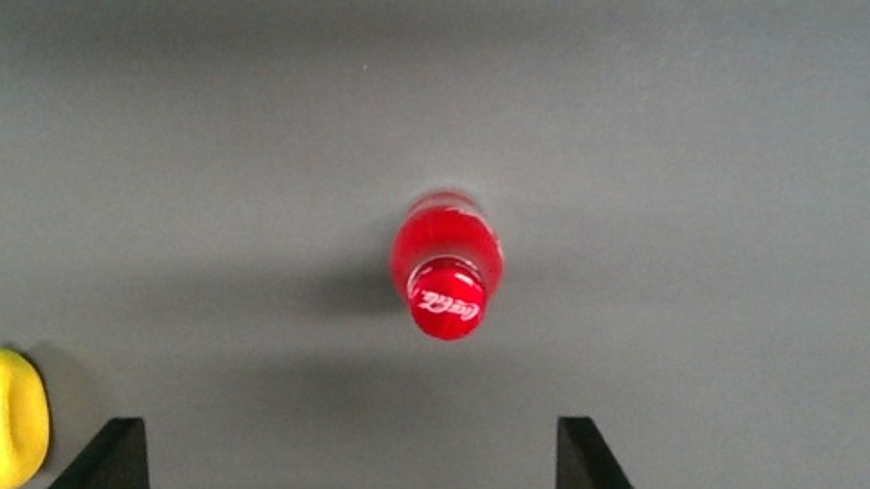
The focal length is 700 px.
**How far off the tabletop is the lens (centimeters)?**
approx. 41.6 centimetres

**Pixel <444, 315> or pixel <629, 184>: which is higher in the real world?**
pixel <444, 315>

